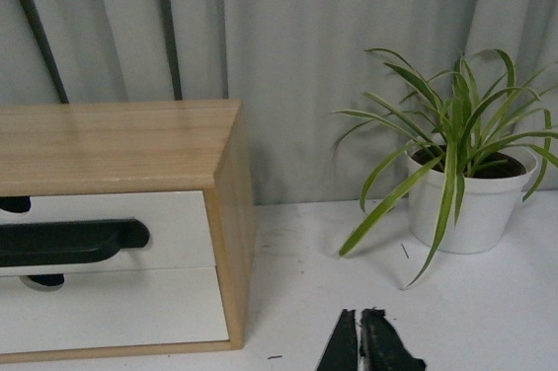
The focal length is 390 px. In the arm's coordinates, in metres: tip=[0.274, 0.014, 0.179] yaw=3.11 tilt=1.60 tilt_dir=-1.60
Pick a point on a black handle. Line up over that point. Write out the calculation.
Black handle: pixel (83, 241)
Going straight down, the gripper lands: below the picture
Gap right in the picture ≈ -0.192 m
Gap up in the picture ≈ 0.194 m
Picture right, in the arm's axes = (cos(yaw), sin(yaw)) = (cos(3.11), sin(3.11)) = (-1.000, 0.032)
Picture up, in the arm's axes = (-sin(yaw), cos(yaw)) = (-0.032, -1.000)
Move = gap right × picture right + gap up × picture up = -0.192 × (-1.000, 0.032) + 0.194 × (-0.032, -1.000) = (0.186, -0.200) m
New position = tip + move = (0.274, 0.014) + (0.186, -0.200) = (0.460, -0.186) m
Distance to move = √(0.186² + (-0.200)²) = 0.273 m
Lined up before the move (within 0.02 m)? 0.273 ≥ 0.02, so no
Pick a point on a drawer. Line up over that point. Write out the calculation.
Drawer: pixel (148, 307)
Going straight down, the gripper lands: below the picture
Gap right in the picture ≈ -0.171 m
Gap up in the picture ≈ 0.227 m
Picture right, in the arm's axes = (cos(yaw), sin(yaw)) = (cos(3.11), sin(3.11)) = (-1.000, 0.032)
Picture up, in the arm's axes = (-sin(yaw), cos(yaw)) = (-0.032, -1.000)
Move = gap right × picture right + gap up × picture up = -0.171 × (-1.000, 0.032) + 0.227 × (-0.032, -1.000) = (0.164, -0.232) m
New position = tip + move = (0.274, 0.014) + (0.164, -0.232) = (0.438, -0.218) m
Distance to move = √(0.164² + (-0.232)²) = 0.284 m
Lined up before the move (within 0.02 m)? 0.284 ≥ 0.02, so no
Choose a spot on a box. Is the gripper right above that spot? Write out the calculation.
Box: pixel (124, 198)
Going straight down, the gripper lands: below the picture
Gap right in the picture ≈ -0.162 m
Gap up in the picture ≈ 0.217 m
Picture right, in the arm's axes = (cos(yaw), sin(yaw)) = (cos(3.11), sin(3.11)) = (-1.000, 0.032)
Picture up, in the arm's axes = (-sin(yaw), cos(yaw)) = (-0.032, -1.000)
Move = gap right × picture right + gap up × picture up = -0.162 × (-1.000, 0.032) + 0.217 × (-0.032, -1.000) = (0.155, -0.222) m
New position = tip + move = (0.274, 0.014) + (0.155, -0.222) = (0.429, -0.208) m
Distance to move = √(0.155² + (-0.222)²) = 0.271 m
Lined up (within 0.02 m)? 0.271 ≥ 0.02, so no
